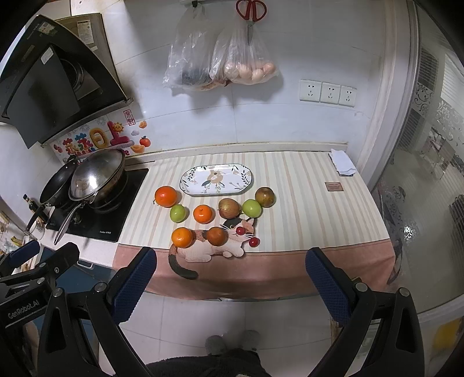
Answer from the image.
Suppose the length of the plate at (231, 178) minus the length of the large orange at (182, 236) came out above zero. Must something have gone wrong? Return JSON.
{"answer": "no"}
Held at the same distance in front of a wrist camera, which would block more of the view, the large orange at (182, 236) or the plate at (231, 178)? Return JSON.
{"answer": "the plate"}
